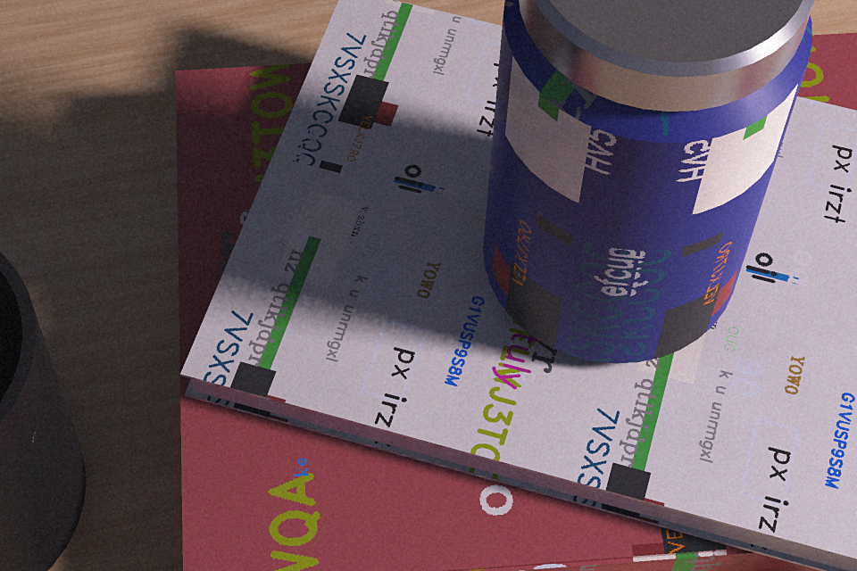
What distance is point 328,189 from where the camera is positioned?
1.517 ft

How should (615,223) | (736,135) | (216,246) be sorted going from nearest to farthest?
(736,135) < (615,223) < (216,246)

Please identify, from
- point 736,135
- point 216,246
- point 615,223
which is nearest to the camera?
point 736,135

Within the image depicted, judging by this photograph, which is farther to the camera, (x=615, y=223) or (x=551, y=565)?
(x=551, y=565)

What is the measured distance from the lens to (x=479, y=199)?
462mm

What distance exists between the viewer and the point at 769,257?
17.87 inches

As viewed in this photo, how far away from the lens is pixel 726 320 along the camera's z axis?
1.455ft

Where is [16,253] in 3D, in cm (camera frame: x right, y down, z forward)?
(-11.7, -0.9, 49.2)

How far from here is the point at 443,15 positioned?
1.624ft

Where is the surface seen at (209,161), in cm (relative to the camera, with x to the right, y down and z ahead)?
(-6.1, -3.5, 48.1)

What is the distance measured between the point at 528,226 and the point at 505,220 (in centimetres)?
1.2

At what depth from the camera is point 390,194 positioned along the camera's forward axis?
0.462 m

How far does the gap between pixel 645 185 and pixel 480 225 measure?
9.9 centimetres

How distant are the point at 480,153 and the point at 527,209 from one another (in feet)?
0.259

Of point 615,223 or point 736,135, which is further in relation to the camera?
point 615,223

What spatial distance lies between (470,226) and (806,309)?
0.294ft

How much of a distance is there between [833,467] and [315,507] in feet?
0.416

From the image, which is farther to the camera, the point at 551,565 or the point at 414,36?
the point at 414,36

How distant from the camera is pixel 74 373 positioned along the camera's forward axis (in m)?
0.473

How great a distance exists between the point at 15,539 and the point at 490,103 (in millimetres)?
172

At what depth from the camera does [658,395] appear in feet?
1.416

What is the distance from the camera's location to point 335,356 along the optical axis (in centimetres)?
43.6

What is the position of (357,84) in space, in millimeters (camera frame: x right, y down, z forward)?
(-20, -56, 481)
